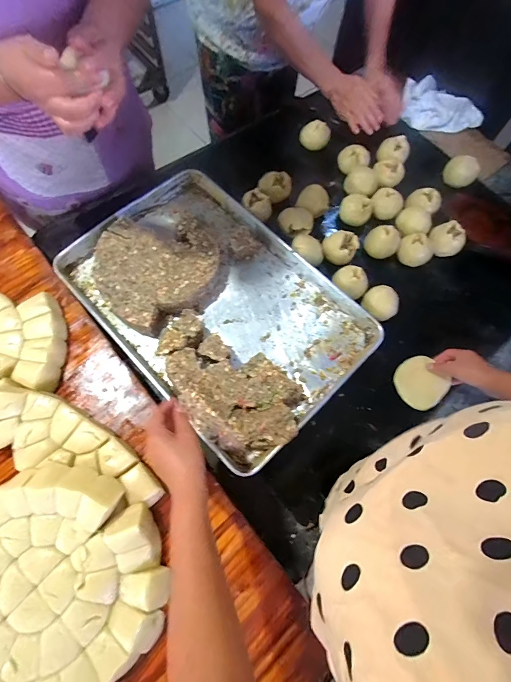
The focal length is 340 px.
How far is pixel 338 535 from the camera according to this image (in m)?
0.29

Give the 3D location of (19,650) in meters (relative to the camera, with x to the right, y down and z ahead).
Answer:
(-0.321, 0.421, 0.458)

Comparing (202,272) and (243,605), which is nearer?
(243,605)

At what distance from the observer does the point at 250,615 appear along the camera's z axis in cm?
51.4

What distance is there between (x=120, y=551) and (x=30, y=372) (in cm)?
33.9

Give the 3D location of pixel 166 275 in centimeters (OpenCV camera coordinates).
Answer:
(-18.5, -13.6, 69.9)

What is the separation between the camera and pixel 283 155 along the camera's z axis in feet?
3.37

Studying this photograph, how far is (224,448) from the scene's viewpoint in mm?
598

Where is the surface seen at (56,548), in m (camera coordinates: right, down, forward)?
(-0.296, 0.308, 0.500)

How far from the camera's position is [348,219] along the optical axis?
2.652ft

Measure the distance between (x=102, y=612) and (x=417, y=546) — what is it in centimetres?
48.0

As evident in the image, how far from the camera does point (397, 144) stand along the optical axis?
0.87m

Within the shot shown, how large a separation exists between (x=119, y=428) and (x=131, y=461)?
7.8cm

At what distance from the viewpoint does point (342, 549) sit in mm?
277

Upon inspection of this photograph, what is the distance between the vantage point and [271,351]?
706 millimetres

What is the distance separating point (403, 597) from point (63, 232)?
0.90 m

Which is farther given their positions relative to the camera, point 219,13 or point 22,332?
point 219,13

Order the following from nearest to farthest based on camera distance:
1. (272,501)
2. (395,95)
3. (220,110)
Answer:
(272,501) → (395,95) → (220,110)

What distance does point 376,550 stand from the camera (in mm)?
252

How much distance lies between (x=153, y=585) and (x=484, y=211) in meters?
1.07

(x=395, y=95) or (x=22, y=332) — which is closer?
(x=22, y=332)

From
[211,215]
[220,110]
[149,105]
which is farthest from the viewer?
[149,105]

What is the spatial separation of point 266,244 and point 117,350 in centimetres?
40.0
